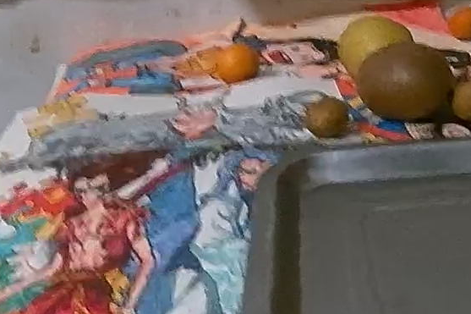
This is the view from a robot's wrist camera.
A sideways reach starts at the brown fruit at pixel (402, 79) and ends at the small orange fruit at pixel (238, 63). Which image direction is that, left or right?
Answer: Left
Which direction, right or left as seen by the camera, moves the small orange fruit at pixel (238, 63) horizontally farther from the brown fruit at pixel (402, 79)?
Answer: Left
